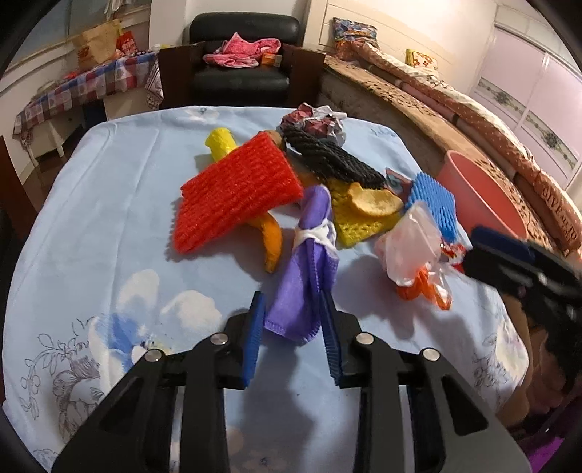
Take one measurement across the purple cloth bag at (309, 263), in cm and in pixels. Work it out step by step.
Physical size ≈ 2.8 cm
Opposite edges: (291, 258), (336, 272)
Size in pixels = √((336 − 291)² + (272 − 258)²) = 47 px
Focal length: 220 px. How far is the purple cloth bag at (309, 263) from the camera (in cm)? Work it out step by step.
Distance from the camera = focal length × physical size ÷ size in pixels = 220 × 2.8 ÷ 47 = 13.1 cm
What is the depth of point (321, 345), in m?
0.127
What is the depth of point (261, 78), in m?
0.973
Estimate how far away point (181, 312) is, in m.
0.122
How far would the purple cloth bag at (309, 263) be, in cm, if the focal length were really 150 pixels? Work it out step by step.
Distance from the camera = focal length × physical size ÷ size in pixels = 150 × 2.8 ÷ 47 = 8.9 cm
